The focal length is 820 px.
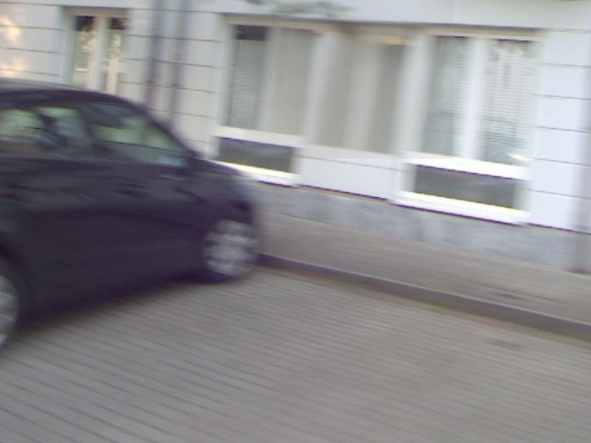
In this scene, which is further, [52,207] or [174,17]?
[174,17]

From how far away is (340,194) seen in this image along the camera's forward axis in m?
9.72

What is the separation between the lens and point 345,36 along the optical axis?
31.4ft

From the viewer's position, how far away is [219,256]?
6480 mm

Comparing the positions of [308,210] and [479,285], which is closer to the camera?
[479,285]

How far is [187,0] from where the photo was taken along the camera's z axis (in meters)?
10.6

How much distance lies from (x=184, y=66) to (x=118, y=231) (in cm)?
585

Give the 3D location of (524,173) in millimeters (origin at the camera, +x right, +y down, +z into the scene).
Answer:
(2460, -498, 8706)

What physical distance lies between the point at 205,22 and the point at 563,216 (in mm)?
5173

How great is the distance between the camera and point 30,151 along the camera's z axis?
5.29m

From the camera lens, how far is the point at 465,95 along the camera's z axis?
357 inches

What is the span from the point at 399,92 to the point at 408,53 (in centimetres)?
44

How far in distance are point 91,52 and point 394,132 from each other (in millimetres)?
5195

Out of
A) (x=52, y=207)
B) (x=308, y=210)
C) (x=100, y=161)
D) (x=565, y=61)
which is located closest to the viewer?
(x=52, y=207)

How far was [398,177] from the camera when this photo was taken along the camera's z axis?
30.6 ft

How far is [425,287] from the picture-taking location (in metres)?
6.63

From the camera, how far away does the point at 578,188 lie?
8.27 metres

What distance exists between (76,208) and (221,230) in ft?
5.69

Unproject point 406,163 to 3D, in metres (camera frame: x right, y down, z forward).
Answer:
(1.27, -0.65, 9.40)

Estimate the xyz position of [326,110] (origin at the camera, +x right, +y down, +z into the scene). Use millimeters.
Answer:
(373, -1282, 9759)

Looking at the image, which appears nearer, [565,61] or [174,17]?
[565,61]

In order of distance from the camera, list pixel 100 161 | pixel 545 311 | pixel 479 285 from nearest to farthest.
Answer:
pixel 100 161 → pixel 545 311 → pixel 479 285

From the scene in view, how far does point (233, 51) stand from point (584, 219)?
5.02 metres
